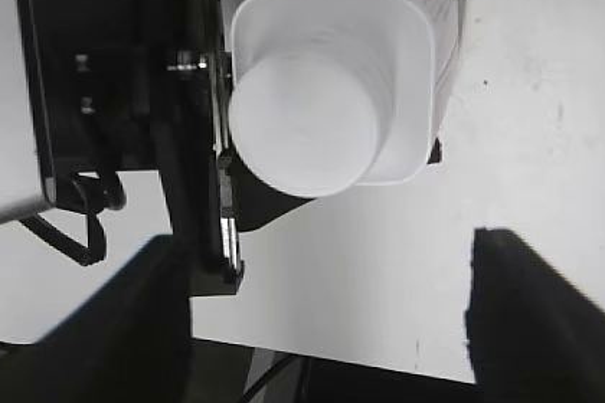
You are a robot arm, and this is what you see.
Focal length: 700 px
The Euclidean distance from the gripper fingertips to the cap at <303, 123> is 6 cm.
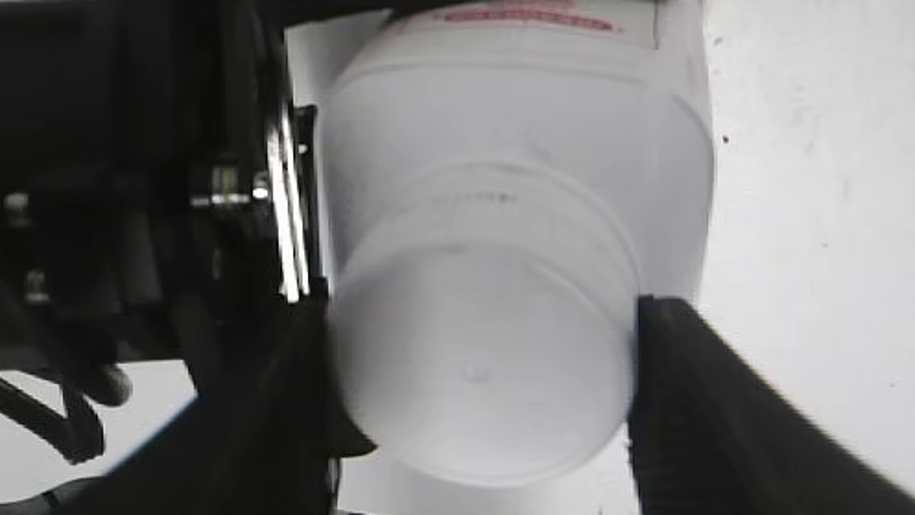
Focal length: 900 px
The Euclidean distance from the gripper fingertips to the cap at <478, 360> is 2 cm.
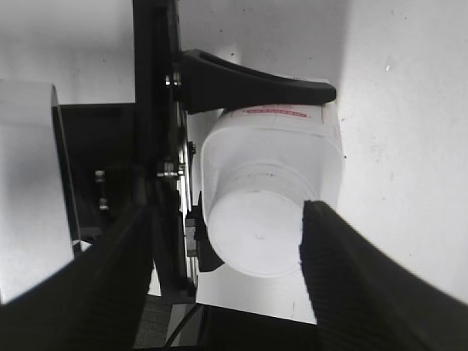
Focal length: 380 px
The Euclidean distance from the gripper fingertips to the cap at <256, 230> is 1 cm.
